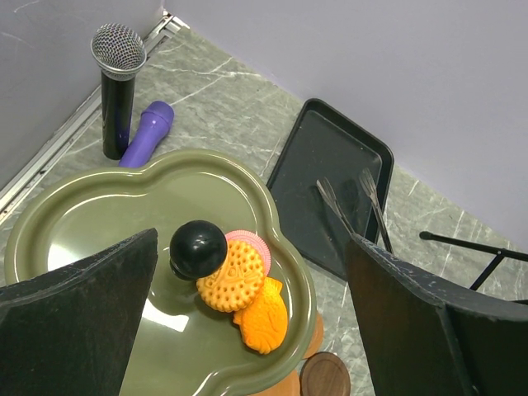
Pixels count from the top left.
Is the black knob at column 199, row 243 leftward or rightward of the gripper?
Answer:
left
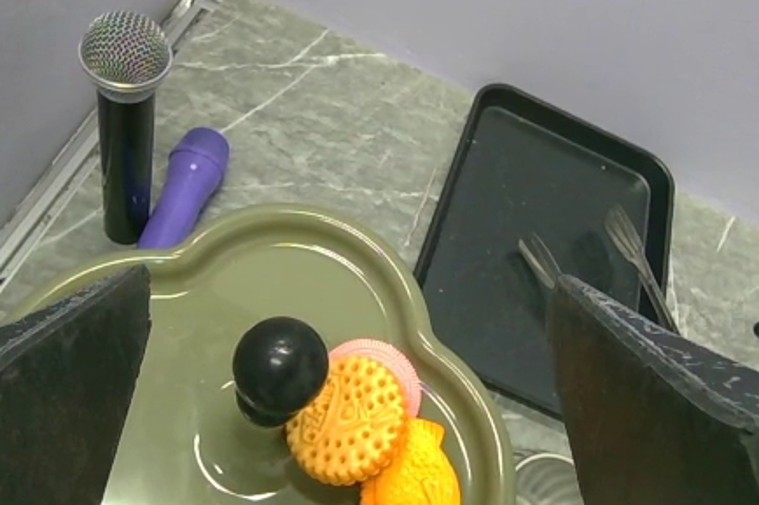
Is the black knob at column 280, row 359 leftward or rightward of the gripper?
Answer:
left
